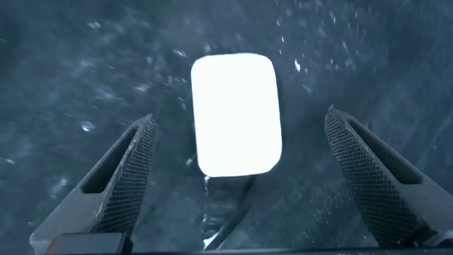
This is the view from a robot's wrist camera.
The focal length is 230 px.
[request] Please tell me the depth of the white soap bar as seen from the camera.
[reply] About 16.2 cm.
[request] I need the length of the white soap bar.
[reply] About 8.7 cm.
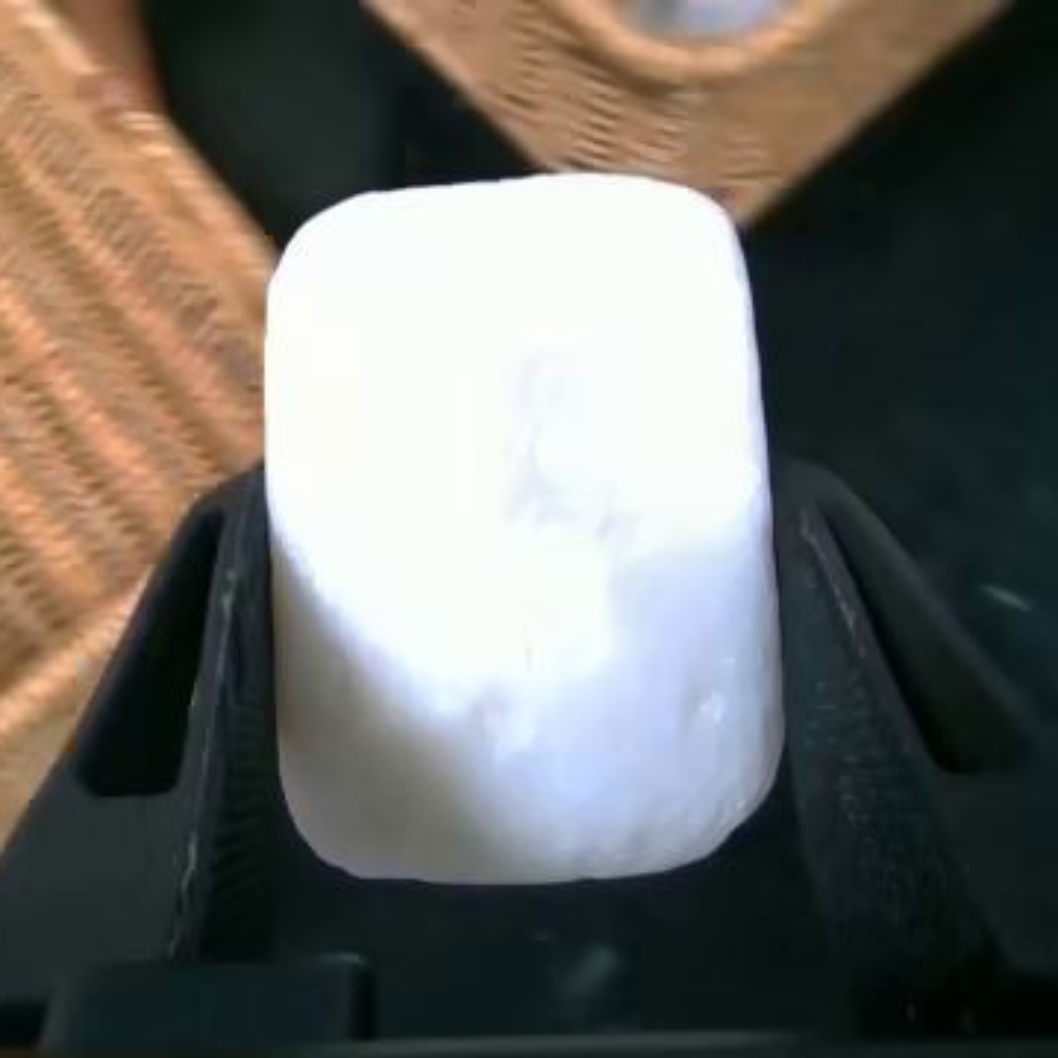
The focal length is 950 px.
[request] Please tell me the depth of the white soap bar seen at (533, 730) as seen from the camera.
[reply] About 10.5 cm.
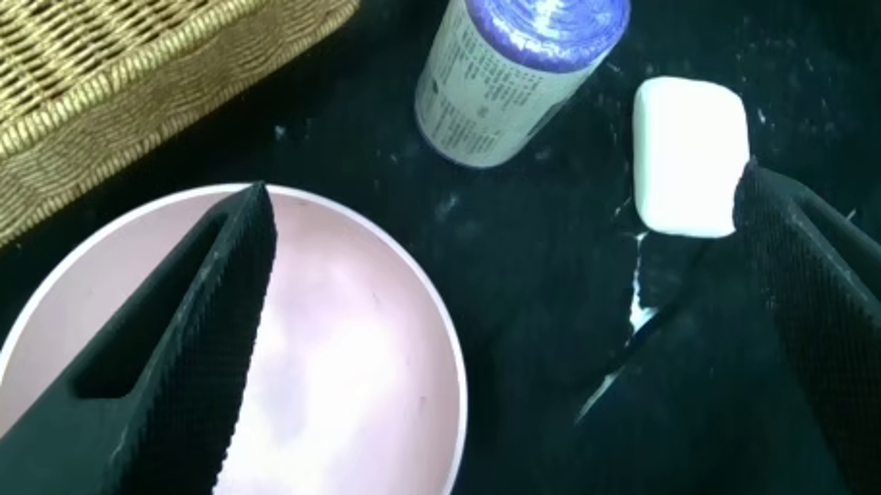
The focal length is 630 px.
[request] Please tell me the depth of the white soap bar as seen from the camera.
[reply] About 33.4 cm.
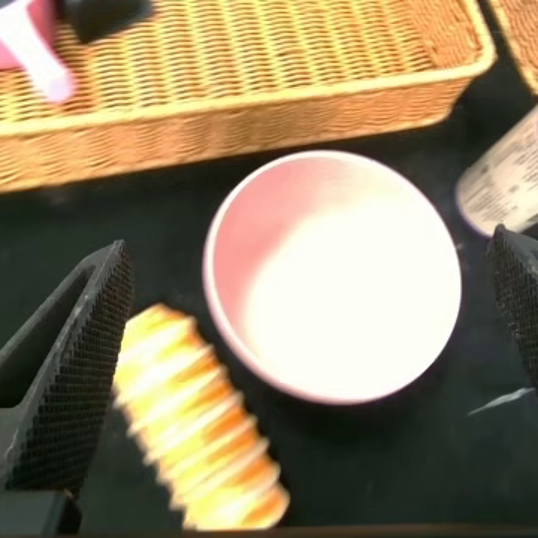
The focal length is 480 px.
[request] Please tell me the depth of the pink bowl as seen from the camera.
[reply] About 34.8 cm.
